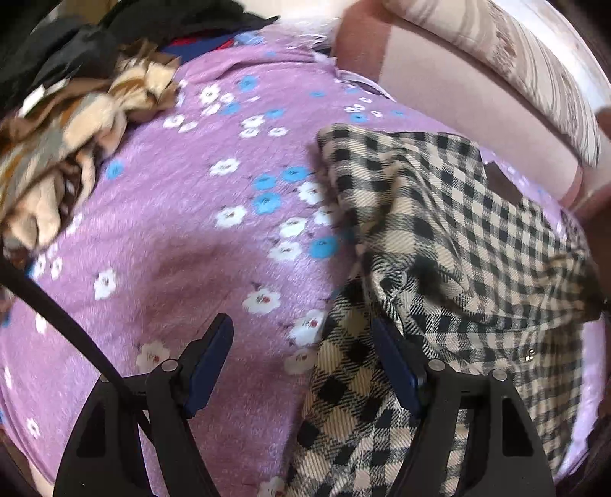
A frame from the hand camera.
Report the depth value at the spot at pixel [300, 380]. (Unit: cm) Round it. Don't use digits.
twelve centimetres
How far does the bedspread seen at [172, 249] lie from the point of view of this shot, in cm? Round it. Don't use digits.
fifteen centimetres
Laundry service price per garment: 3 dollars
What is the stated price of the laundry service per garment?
3 dollars
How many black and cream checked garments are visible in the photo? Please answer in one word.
One
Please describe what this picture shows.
A two-fingered gripper is positioned over a black and cream checked garment lying on a purple floral cover, with other fabrics and cushions nearby.
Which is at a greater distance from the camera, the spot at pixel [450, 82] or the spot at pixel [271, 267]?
the spot at pixel [450, 82]
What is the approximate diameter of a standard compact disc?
About 12 centimetres
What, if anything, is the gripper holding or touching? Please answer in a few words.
Apparently touching the checked garment
